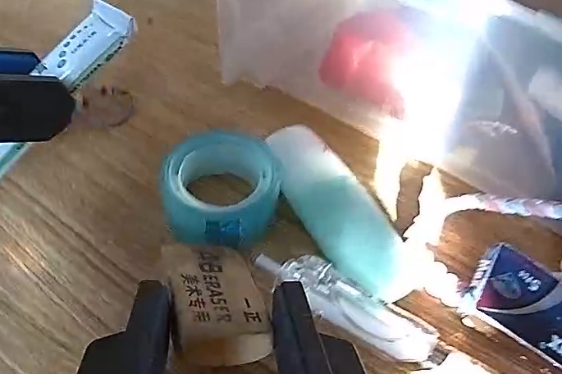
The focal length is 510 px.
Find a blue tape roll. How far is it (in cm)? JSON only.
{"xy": [213, 152], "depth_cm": 17.1}
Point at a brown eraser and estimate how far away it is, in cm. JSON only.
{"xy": [222, 316], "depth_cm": 12.0}
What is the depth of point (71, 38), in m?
0.14
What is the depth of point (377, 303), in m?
0.13
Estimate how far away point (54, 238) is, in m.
0.17
